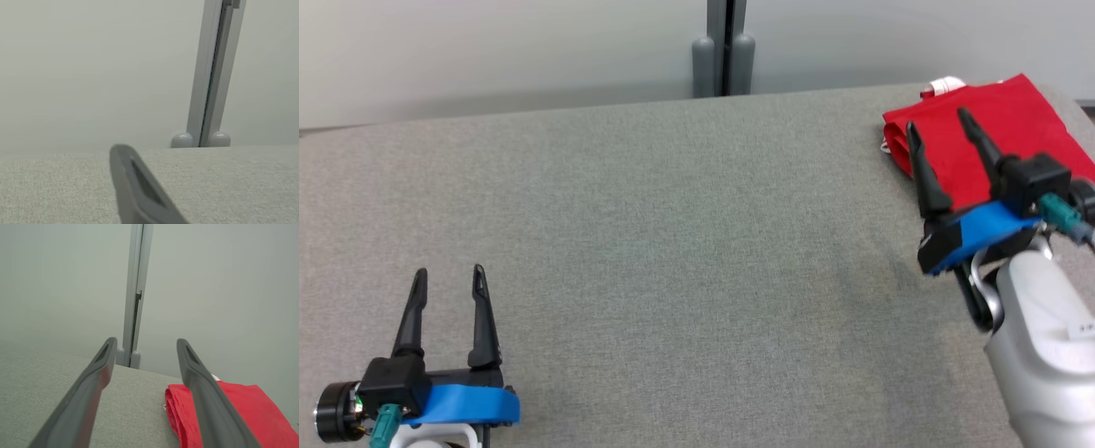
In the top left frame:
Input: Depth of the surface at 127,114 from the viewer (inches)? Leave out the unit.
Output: 28.5
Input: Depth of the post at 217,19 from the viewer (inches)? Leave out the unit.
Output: 27.3
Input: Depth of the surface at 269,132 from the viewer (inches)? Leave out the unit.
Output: 32.0
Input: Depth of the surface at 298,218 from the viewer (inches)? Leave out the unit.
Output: 12.8
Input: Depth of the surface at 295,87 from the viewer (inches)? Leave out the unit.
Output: 30.8
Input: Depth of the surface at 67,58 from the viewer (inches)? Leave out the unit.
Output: 25.7
